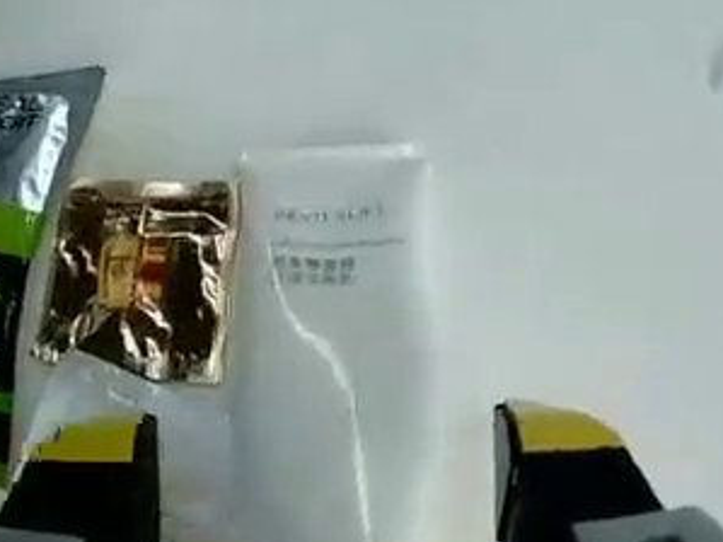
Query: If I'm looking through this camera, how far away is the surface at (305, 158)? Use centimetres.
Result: It's about 15.7 centimetres away.
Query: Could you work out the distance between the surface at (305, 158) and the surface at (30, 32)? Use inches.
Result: About 6.2 inches apart.
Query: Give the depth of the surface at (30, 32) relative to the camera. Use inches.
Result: Close to 7.2 inches.
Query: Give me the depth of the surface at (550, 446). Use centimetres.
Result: The surface at (550, 446) sits about 9.3 centimetres away.
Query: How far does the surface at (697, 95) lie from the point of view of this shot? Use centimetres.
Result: 18.0 centimetres or so.
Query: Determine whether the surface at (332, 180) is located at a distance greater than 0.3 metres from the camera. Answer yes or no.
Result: No
